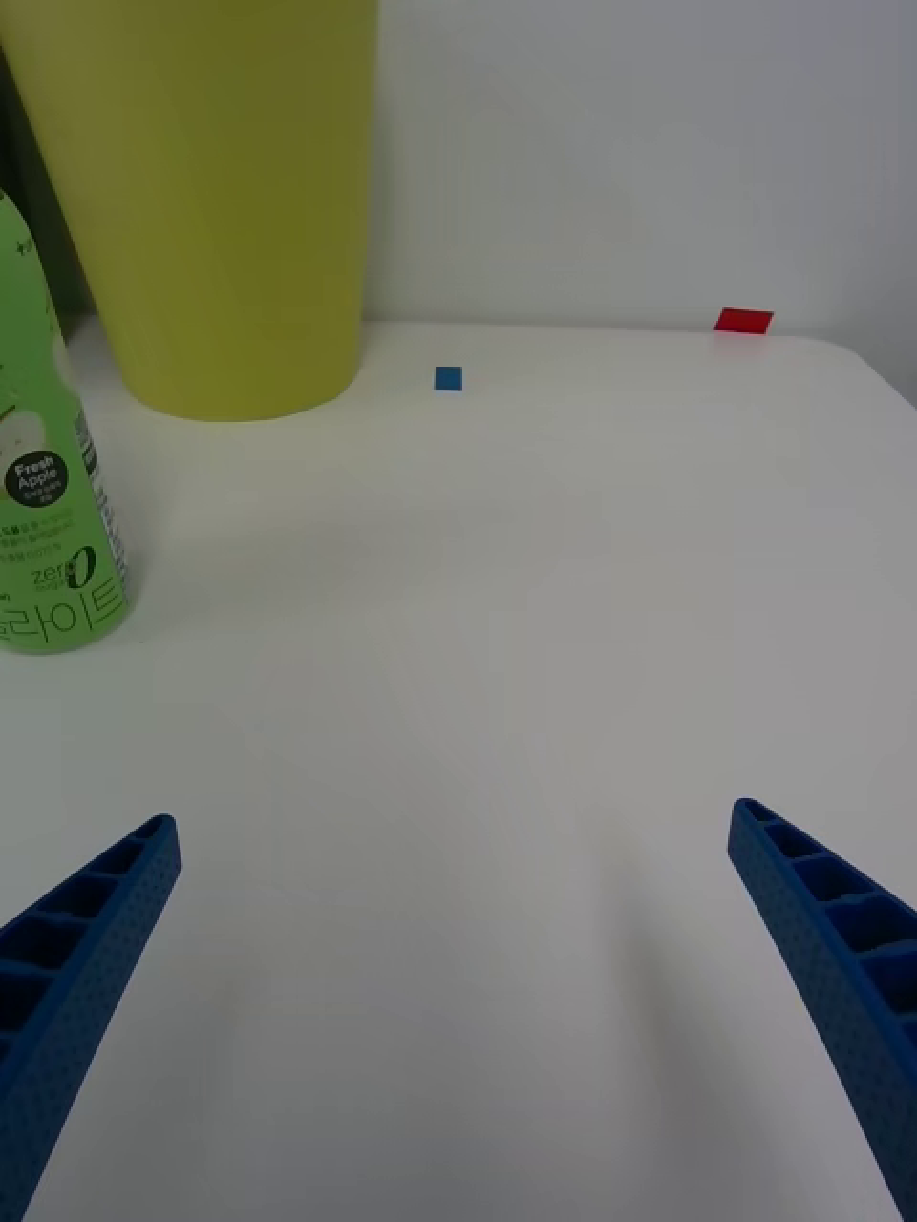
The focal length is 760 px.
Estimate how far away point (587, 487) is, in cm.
42.5
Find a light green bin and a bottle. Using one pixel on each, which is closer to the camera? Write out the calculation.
Light green bin: at (213, 191), depth ~ 37.0 cm
Bottle: at (54, 501), depth ~ 26.8 cm
Comparison: 26.8 < 37.0
Answer: bottle
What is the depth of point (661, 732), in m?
0.293
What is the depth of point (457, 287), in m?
0.580
